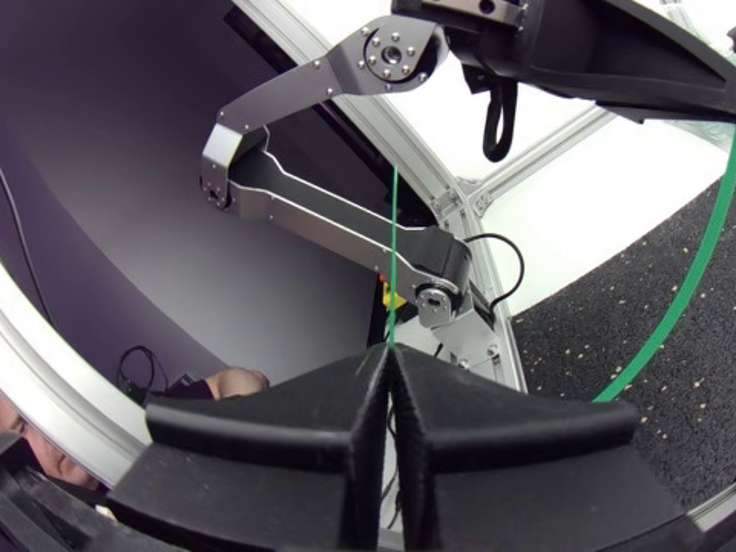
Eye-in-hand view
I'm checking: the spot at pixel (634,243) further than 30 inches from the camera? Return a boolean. false
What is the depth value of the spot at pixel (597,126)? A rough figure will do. 22 inches
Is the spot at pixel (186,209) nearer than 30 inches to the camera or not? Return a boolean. false
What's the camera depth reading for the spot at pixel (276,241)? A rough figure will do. 71 inches
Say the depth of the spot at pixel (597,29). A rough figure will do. 3 inches
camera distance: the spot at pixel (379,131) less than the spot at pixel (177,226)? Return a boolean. true
